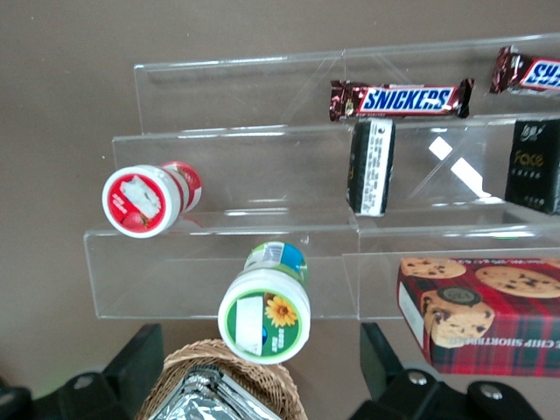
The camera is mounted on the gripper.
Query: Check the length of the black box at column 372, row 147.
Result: 2.9 in
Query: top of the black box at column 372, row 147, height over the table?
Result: 5.7 in
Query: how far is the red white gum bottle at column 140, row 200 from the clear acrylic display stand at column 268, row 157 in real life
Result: 7.4 in
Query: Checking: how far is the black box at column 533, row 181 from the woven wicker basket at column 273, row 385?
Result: 14.3 in
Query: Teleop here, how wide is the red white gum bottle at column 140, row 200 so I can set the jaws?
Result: 2.1 in
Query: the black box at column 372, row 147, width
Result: 1.3 in
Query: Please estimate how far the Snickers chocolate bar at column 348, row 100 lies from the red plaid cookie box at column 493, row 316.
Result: 9.6 in
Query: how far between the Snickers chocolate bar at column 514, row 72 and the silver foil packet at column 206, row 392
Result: 18.3 in
